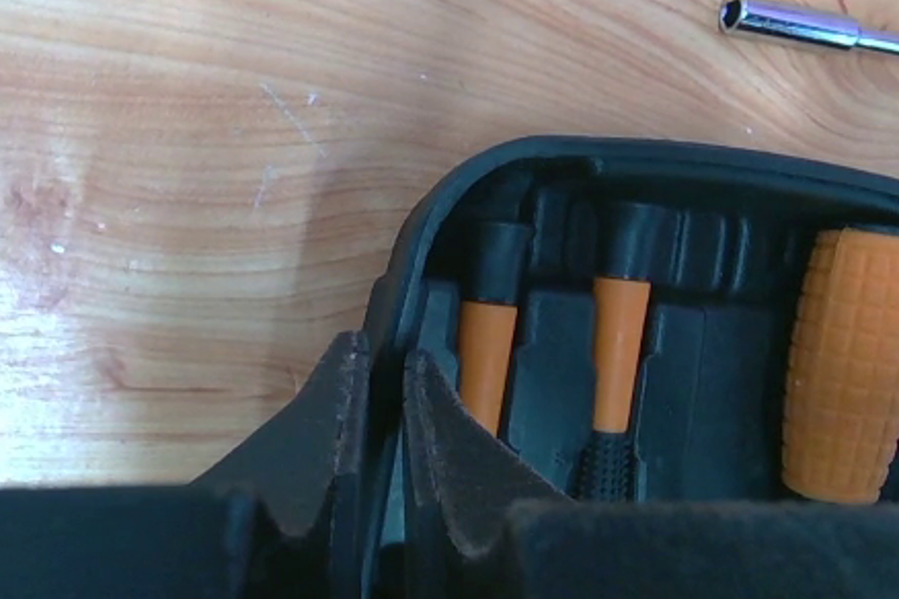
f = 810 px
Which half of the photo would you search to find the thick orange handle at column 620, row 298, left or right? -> Right.
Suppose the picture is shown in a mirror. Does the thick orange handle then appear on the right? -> No.
